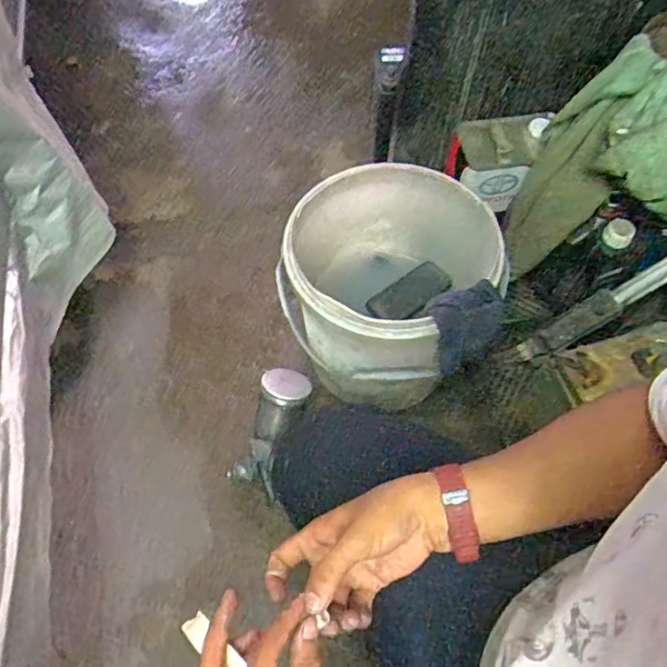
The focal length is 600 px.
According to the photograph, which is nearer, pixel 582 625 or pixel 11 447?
pixel 582 625

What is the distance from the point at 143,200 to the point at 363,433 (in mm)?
629

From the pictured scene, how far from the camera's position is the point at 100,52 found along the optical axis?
4.503 feet

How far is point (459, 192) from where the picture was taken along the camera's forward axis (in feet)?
2.708

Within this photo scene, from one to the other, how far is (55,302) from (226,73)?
0.788 m

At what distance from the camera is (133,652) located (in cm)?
82.7

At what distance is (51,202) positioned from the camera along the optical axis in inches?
34.01

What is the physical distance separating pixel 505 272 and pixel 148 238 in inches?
27.90

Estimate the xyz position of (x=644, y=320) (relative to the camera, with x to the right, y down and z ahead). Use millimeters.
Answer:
(479, -20, 918)

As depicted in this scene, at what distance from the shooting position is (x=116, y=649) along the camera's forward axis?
32.37 inches

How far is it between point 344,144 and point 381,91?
142 millimetres

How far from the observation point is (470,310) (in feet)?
2.448

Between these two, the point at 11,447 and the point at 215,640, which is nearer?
the point at 215,640

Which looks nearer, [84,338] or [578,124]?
[578,124]

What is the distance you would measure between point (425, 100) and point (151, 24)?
772 mm

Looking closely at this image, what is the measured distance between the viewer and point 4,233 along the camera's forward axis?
0.814 metres

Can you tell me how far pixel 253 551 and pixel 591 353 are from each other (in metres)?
0.546

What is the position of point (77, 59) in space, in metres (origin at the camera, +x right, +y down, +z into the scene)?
(-0.583, -0.625, 1.360)

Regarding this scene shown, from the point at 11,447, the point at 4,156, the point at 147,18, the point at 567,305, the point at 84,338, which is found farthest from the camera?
the point at 147,18

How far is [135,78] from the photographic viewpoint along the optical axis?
1394mm

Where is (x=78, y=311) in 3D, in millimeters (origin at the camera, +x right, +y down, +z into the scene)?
(-456, -40, 1067)

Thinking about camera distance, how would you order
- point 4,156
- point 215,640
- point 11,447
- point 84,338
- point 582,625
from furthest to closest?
point 84,338 → point 4,156 → point 11,447 → point 215,640 → point 582,625

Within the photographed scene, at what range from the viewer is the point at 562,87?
3.418 feet
